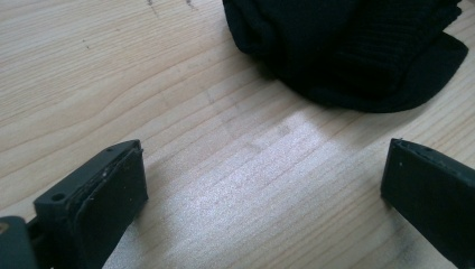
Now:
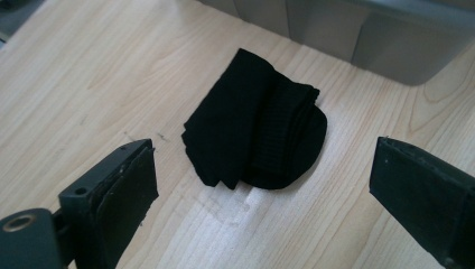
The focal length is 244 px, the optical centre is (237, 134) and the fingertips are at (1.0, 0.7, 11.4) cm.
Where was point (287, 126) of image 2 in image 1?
[418, 15]
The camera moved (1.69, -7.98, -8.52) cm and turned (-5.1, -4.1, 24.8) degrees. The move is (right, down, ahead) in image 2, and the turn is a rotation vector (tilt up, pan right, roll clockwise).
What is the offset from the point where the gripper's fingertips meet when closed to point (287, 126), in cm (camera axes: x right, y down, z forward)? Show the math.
In image 1: (418, 15)
Lens distortion: small
With the camera's turn undone = (418, 15) rotated by (5.1, 4.1, -24.8) degrees = (378, -98)
Parallax in y = -98 − 126 = -224 px
Pixels from centre = -98 − 134 = -232 px
Depth = (focal length × move down − pixels from centre × move ahead) ÷ parallax = (244 × (-7.98) − (-232) × (-8.52)) ÷ (-224) = (-1947.12 − 1976.64) ÷ (-224) = -3923.76 ÷ (-224) = 17.5 cm
Right of the camera = (x − centre x) × depth ÷ focal length = (287 − 237) × 17.5 ÷ 244 = 3.6 cm
Down from the camera = (y − centre y) × depth ÷ focal length = (126 − 134) × 17.5 ÷ 244 = -0.6 cm
Offset = (right, down, depth) − fingertips = (3.6, -0.6, 17.5) − (1.0, 0.7, 11.4) = (2.6, -1.3, 6.1) cm
Would the fingertips close on that exact spot? no
